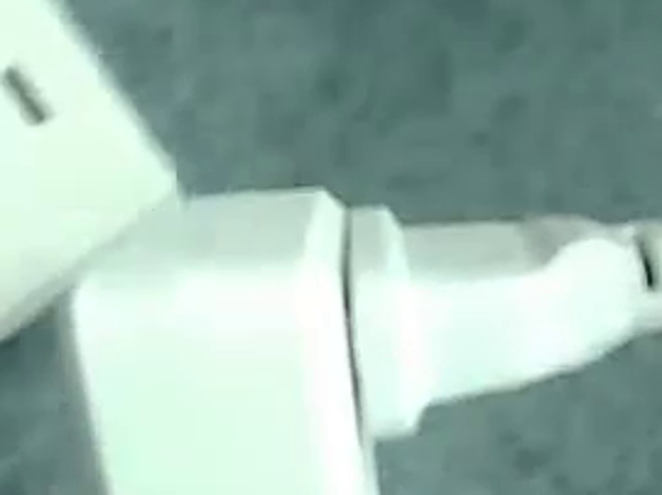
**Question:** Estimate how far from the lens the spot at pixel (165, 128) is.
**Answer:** 15.5 centimeters

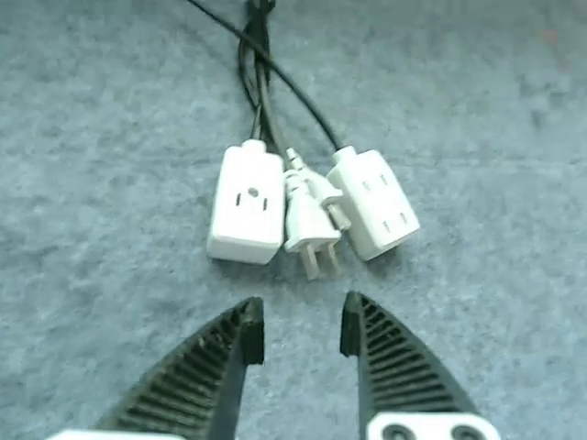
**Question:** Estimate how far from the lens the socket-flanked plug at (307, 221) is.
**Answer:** 18.2 centimeters

